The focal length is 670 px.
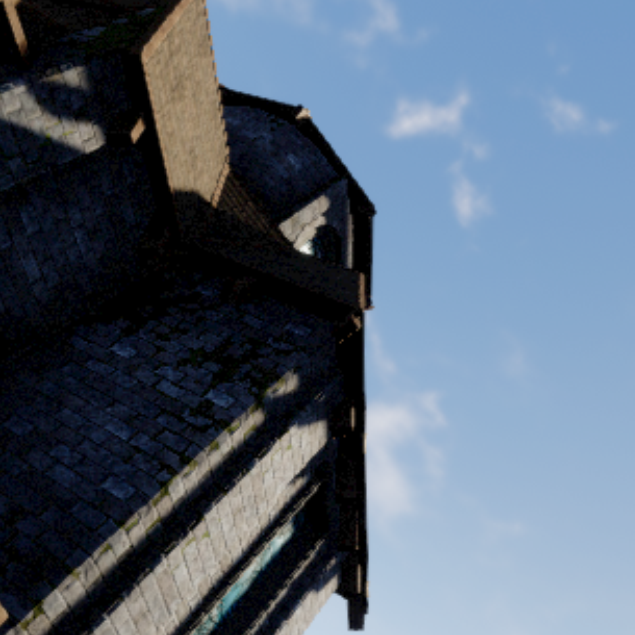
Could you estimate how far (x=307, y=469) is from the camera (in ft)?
31.0

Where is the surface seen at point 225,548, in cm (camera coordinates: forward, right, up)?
(786, -106, -274)

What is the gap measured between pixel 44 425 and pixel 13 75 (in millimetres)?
3721

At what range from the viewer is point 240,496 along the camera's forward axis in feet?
25.4

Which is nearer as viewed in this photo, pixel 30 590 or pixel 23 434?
pixel 30 590

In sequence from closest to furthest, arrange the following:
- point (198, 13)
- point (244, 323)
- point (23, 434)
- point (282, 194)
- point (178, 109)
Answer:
point (23, 434) < point (244, 323) < point (178, 109) < point (198, 13) < point (282, 194)

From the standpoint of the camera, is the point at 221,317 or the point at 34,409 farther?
the point at 221,317

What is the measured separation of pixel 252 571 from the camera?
9.52m

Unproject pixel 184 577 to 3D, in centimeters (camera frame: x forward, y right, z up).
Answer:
(732, -143, -286)

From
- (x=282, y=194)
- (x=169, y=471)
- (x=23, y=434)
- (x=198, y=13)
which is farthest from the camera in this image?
(x=282, y=194)

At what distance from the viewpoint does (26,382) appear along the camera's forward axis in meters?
8.22

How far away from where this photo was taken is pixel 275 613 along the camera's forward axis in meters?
10.2

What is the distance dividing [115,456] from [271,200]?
762 centimetres

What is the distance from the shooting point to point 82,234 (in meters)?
8.82

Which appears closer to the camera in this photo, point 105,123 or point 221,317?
point 105,123

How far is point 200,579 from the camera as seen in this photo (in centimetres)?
763

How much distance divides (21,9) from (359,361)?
532cm

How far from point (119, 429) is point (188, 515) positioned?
1210 mm

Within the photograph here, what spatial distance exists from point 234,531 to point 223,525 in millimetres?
305

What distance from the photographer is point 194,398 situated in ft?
25.7

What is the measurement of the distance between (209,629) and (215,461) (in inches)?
122

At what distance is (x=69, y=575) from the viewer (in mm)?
6157

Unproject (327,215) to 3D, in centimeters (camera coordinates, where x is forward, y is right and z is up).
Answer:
(1483, 27, 221)
